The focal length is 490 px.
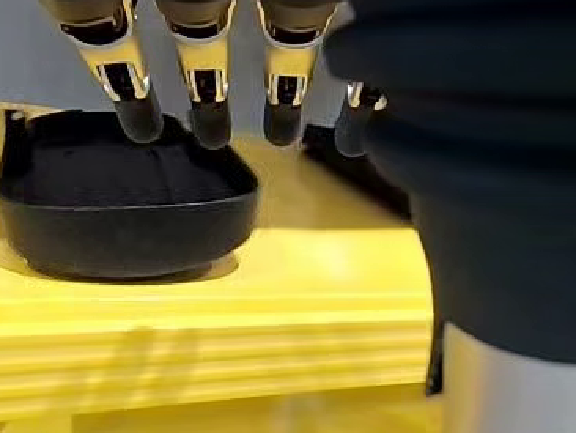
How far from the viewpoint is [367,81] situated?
2.77 inches

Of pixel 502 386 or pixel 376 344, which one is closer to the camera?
pixel 502 386

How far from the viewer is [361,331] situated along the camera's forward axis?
0.265 meters

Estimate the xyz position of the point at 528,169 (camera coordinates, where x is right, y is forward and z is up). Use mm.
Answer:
(26, 57, 5)

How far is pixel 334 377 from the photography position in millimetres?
270

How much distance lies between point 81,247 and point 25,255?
0.032m

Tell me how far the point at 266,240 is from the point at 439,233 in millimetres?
265

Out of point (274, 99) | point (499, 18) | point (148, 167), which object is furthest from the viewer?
point (148, 167)

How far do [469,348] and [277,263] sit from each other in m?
0.229

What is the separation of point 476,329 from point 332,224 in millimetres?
315

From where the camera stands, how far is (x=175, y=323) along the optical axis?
0.222m

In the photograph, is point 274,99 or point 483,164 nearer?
point 483,164

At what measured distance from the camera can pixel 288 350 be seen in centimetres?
25.0

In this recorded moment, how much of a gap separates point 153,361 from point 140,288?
3.7cm

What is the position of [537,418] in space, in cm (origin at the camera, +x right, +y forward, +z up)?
(3.3, 6.7, -2.7)

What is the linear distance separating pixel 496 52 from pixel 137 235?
7.50 inches

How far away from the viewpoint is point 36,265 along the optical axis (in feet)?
0.764

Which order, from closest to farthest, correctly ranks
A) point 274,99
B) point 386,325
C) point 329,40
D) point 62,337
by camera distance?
point 329,40 < point 274,99 < point 62,337 < point 386,325

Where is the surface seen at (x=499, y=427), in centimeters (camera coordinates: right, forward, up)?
(2.9, 7.0, -3.0)

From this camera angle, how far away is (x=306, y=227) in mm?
366

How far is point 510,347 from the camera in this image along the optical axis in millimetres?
66

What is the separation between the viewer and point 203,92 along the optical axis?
0.576 feet

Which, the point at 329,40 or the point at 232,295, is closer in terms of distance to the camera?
the point at 329,40
